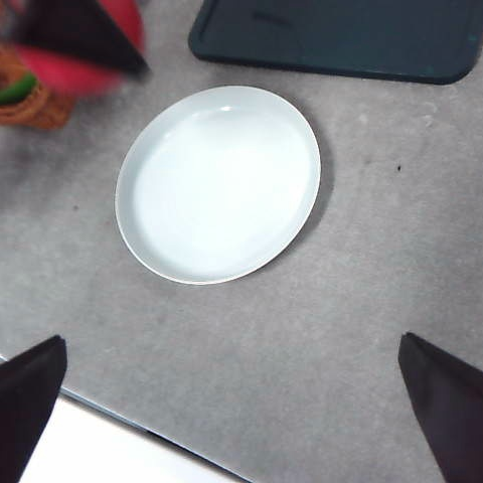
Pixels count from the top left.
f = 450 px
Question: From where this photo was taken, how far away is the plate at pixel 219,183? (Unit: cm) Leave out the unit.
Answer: 40.1

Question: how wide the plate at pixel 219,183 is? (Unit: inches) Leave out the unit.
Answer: 7.3

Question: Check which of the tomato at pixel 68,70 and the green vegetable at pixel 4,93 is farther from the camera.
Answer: green vegetable

